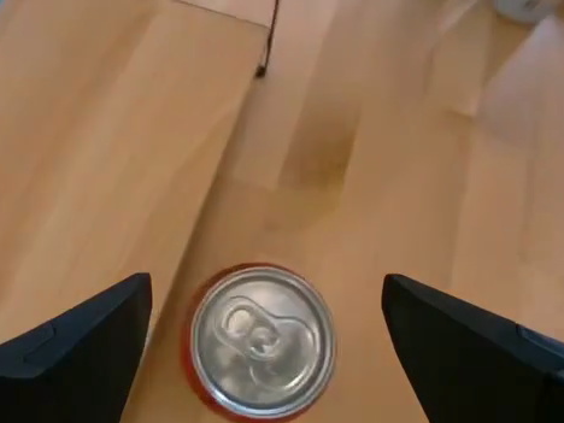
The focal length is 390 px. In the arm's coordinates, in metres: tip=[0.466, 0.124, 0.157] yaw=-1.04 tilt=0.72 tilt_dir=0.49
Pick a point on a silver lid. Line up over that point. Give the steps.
Silver lid: pixel (263, 335)
Where the gripper would land: (238, 335)
Offset right in the image ≈ 0.017 m
Offset up in the image ≈ 0.001 m
Image right, in the arm's axes = (cos(yaw), sin(yaw)) = (cos(-1.04), sin(-1.04)) = (0.506, -0.862)
Image up, in the arm's axes = (-sin(yaw), cos(yaw)) = (0.862, 0.506)
Move = offset right · image right + offset up · image up = 0.017 · (0.506, -0.862) + 0.001 · (0.862, 0.506) = (0.009, -0.014) m
New position = tip + move = (0.466, 0.124) + (0.009, -0.014) = (0.475, 0.110) m
Length of the move = √(0.009² + (-0.014)²) = 0.017 m
Already lined up (within 0.02 m)? 0.017 < 0.02, so yes
